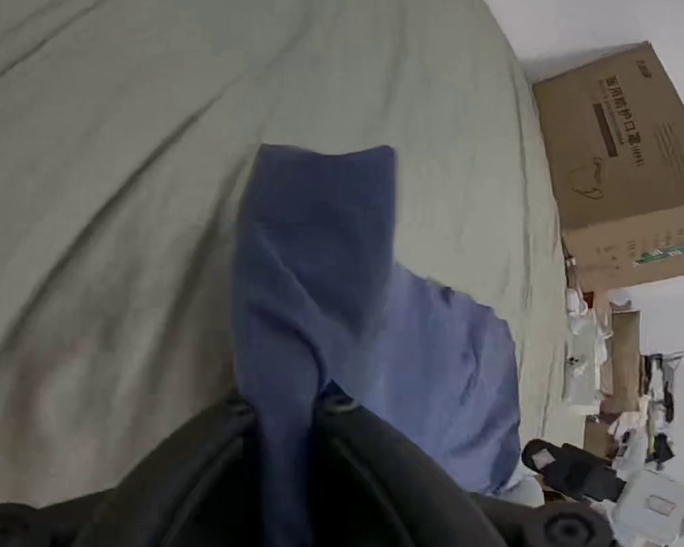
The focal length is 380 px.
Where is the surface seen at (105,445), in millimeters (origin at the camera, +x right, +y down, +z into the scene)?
(-91, 73, 125)

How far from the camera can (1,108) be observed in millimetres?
95

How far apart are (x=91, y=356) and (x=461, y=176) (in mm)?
421

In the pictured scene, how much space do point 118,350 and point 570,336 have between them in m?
1.12

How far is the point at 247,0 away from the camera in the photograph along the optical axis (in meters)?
0.20

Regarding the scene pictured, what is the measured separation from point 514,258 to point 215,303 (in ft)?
1.77

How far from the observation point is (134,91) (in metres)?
0.14

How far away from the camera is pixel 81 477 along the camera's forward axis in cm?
11.5

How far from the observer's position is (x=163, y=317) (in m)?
0.15

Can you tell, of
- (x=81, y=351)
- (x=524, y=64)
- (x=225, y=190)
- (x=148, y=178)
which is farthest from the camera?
(x=524, y=64)

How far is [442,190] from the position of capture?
1.264 feet

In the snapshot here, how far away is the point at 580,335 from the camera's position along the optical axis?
96.5 cm

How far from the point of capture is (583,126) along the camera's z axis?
39.27 inches

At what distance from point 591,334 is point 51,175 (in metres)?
1.25

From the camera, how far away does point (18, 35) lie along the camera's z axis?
0.10 metres

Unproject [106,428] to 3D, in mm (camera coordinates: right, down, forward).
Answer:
(-90, 66, 126)

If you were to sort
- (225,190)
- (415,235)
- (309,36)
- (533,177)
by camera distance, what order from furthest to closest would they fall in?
(533,177) → (415,235) → (309,36) → (225,190)

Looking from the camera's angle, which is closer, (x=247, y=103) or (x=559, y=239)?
(x=247, y=103)

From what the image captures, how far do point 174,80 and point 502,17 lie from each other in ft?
4.01

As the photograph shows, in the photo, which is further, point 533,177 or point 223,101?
point 533,177

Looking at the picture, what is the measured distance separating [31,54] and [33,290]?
97mm

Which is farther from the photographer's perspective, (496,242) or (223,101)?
(496,242)

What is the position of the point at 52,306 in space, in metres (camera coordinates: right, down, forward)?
(-0.105, 0.016, 0.114)
